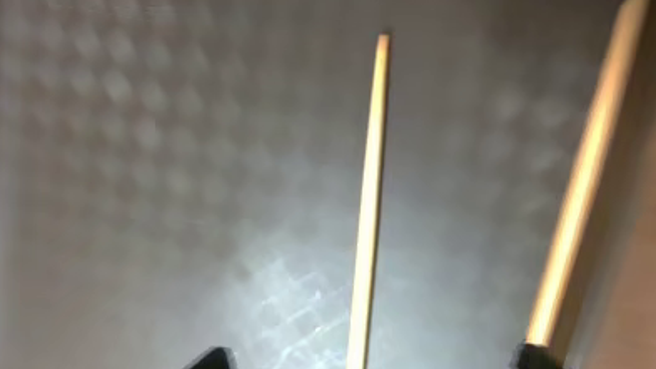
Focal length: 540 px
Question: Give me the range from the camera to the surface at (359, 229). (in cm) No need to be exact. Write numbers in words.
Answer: Twenty-three centimetres

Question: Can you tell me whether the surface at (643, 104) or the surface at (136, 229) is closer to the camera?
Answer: The surface at (643, 104)

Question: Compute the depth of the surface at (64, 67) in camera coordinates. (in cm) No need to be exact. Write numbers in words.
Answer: Twenty-six centimetres

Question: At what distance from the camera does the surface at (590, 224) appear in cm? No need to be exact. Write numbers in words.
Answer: Twenty-one centimetres

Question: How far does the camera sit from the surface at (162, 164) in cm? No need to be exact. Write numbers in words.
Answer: Twenty-five centimetres

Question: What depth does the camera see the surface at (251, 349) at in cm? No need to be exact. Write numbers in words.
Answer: Twenty-six centimetres

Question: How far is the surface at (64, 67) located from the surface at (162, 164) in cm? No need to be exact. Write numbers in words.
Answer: Six centimetres

